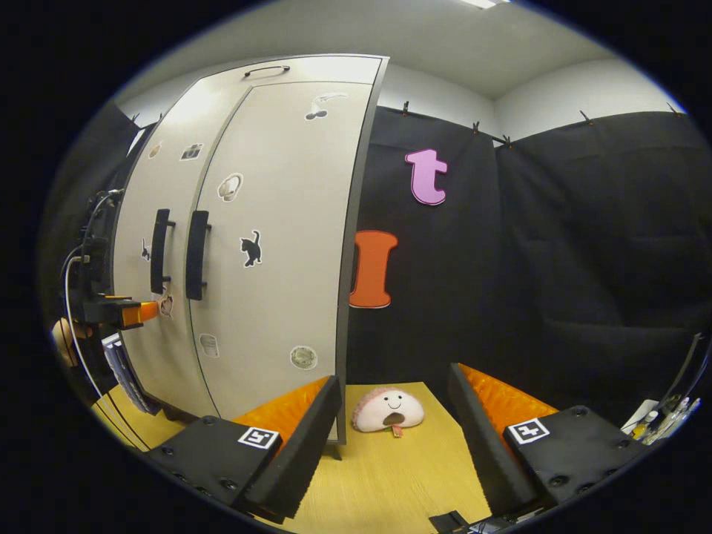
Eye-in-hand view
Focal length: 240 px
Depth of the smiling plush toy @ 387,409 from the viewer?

Approximately 0.511 metres

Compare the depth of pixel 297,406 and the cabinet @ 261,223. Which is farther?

The cabinet @ 261,223

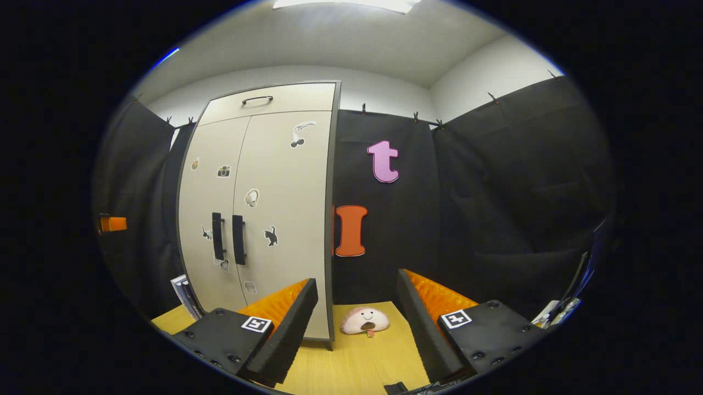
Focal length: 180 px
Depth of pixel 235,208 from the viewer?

Approximately 0.387 metres

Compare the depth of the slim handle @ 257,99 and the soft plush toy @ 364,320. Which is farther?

The soft plush toy

